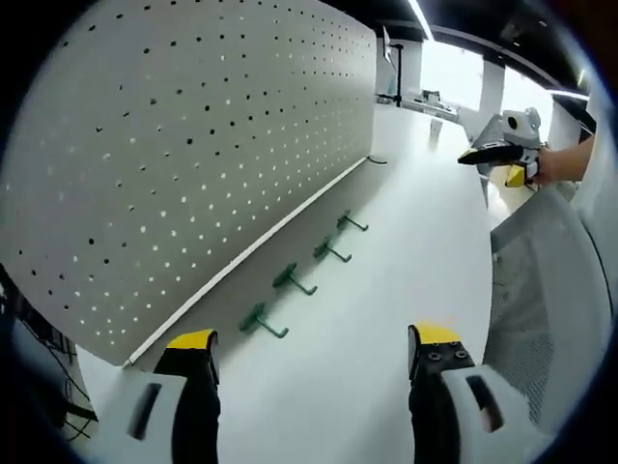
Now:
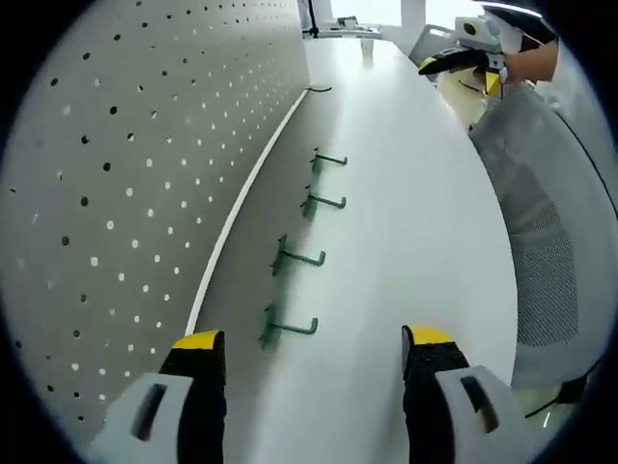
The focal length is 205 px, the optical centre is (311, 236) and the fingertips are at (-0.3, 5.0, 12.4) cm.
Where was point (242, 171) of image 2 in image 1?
[276, 214]
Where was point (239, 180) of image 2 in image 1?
[269, 223]
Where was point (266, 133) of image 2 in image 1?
[314, 186]
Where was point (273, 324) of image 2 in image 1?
[256, 318]
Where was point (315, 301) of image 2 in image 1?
[293, 317]
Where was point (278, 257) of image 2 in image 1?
[283, 276]
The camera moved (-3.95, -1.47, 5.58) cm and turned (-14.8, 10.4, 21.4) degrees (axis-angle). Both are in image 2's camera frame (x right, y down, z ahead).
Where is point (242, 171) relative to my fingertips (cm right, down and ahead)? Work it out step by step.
Same point in image 1: (276, 214)
Lens distortion: too large to triangulate
Depth by eye ~ 23.4 cm
Right of the camera ~ -8.5 cm
Down from the camera ~ -8.0 cm
Offset = (right, down, depth) - fingertips = (-8.5, -8.0, 23.4) - (-0.3, 5.0, 12.4) = (-8.2, -13.0, 11.0) cm
If I closed now, would that point be between the fingertips? no
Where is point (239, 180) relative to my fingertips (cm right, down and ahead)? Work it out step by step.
Same point in image 1: (269, 223)
Lens distortion: too large to triangulate
Depth by eye ~ 23.1 cm
Right of the camera ~ -8.7 cm
Down from the camera ~ -6.8 cm
Offset = (right, down, depth) - fingertips = (-8.7, -6.8, 23.1) - (-0.3, 5.0, 12.4) = (-8.4, -11.8, 10.7) cm
If I closed now, would that point be between the fingertips? no
